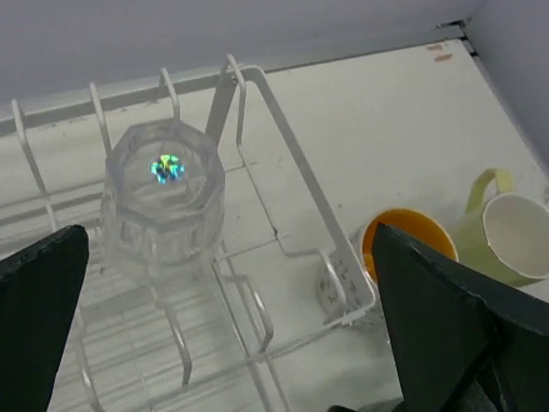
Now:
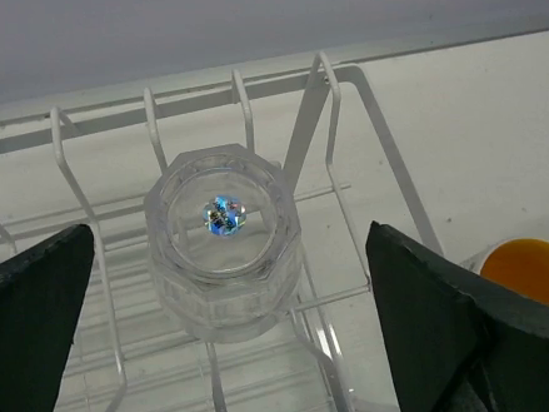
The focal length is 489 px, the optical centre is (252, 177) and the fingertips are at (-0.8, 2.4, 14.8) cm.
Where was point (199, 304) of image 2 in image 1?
[151, 241]
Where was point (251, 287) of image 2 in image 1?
[193, 220]
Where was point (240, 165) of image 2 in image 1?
[175, 135]
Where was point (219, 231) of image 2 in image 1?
[164, 181]
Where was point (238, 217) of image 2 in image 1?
[178, 170]
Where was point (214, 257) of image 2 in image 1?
[161, 203]
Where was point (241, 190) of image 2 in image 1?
[178, 153]
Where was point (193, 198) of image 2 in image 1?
[142, 160]
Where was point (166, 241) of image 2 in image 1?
[123, 194]
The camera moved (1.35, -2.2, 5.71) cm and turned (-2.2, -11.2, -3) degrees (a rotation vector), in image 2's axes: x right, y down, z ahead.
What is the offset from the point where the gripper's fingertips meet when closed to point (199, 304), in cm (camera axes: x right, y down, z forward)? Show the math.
Match in image 1: (151, 241)
Lens distortion: small
With the camera's turn undone = (151, 241) rotated by (2.2, 11.2, 3) degrees = (246, 218)
Disparity in y = 218 − 304 = -86 px
Pixels from centre = 218 − 177 = 41 px
Depth = (focal length × move down − pixels from centre × move ahead) ÷ disparity = (489 × (-2.2) − 41 × 5.71) ÷ (-86) = (-1075.8 − 234.11) ÷ (-86) = -1309.91 ÷ (-86) = 15.2 cm
Right of the camera = (x − centre x) × depth ÷ focal length = (199 − 252) × 15.2 ÷ 489 = -1.6 cm
Down from the camera = (y − centre y) × depth ÷ focal length = (304 − 177) × 15.2 ÷ 489 = 3.9 cm
From the fingertips = (right, down, depth) − fingertips = (-1.6, 3.9, 15.2) − (-0.8, 2.4, 14.8) = (-0.8, 1.5, 0.4) cm
Between the fingers? maybe
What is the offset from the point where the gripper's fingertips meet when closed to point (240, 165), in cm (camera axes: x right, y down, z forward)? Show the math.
Match in image 1: (175, 135)
Lens distortion: small
With the camera's turn undone = (175, 135) rotated by (2.2, 11.2, 3) degrees = (274, 115)
Disparity in y = 115 − 165 = -50 px
Pixels from centre = 115 − 177 = -62 px
Depth = (focal length × move down − pixels from centre × move ahead) ÷ disparity = (489 × (-2.2) − (-62) × 5.71) ÷ (-50) = (-1075.8 − (-354.02)) ÷ (-50) = -721.78 ÷ (-50) = 14.4 cm
Right of the camera = (x − centre x) × depth ÷ focal length = (240 − 252) × 14.4 ÷ 489 = -0.4 cm
Down from the camera = (y − centre y) × depth ÷ focal length = (165 − 177) × 14.4 ÷ 489 = -0.4 cm
From the fingertips = (right, down, depth) − fingertips = (-0.4, -0.4, 14.4) − (-0.8, 2.4, 14.8) = (0.4, -2.8, -0.4) cm
Between the fingers? no
